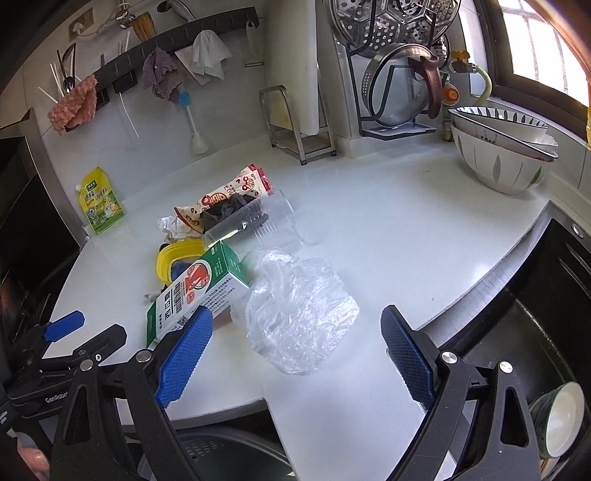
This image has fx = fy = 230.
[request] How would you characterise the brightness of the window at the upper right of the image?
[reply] Very bright, nearly washed out.
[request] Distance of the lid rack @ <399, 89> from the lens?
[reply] 31.6 cm.
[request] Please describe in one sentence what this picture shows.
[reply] A gripper with blue-padded fingers faces a white kitchen counter on which a carton, a crumpled clear plastic bag, a clear cup and food packaging are piled, with a sink and stacked bowls to the right.
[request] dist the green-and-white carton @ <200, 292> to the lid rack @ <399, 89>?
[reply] 46.1 cm.
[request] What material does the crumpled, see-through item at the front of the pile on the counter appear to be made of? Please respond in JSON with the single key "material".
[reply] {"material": "plastic"}
